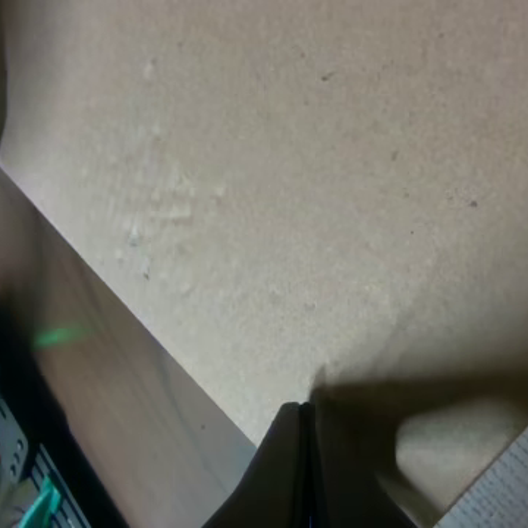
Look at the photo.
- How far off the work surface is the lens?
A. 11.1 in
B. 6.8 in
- B.
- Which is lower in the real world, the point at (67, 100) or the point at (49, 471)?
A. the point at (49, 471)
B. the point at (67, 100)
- A.
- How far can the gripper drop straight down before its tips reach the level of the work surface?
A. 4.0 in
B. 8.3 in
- A.
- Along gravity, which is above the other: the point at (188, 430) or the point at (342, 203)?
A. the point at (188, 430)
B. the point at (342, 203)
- B.
